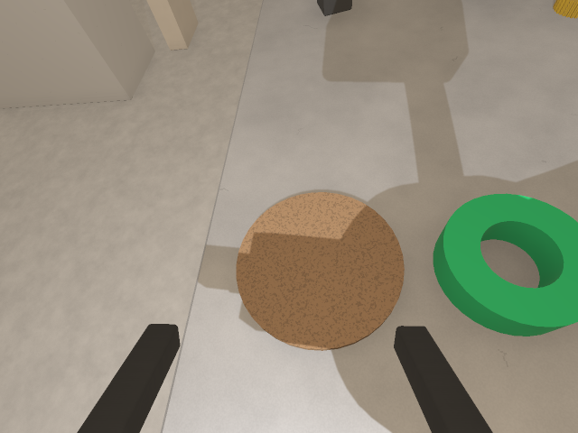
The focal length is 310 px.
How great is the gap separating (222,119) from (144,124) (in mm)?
343

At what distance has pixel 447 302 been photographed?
0.149 metres

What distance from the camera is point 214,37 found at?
5.311 feet

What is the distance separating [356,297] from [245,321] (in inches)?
2.22

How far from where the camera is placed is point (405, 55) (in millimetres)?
249

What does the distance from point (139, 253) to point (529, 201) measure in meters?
1.046

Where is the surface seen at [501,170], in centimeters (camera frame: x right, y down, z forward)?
(12.3, -2.6, 18.3)

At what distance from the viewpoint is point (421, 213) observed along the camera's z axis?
0.576 feet

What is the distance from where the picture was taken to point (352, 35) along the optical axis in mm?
273

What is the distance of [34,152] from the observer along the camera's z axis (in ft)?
4.387

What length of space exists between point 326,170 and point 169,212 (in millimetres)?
972

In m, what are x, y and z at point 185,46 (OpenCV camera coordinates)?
(-0.520, -0.856, 1.582)

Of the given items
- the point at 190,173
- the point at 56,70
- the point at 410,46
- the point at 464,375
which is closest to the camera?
the point at 464,375

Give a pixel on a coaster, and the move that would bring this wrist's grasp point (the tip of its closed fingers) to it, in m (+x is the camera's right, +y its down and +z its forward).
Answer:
(320,271), offset (0.017, -0.016, 0.044)

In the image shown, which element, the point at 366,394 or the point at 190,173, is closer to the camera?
the point at 366,394

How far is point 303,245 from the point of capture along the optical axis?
6.71 inches

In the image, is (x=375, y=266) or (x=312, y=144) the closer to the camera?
(x=375, y=266)

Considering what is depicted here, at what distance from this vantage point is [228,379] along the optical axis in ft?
0.476
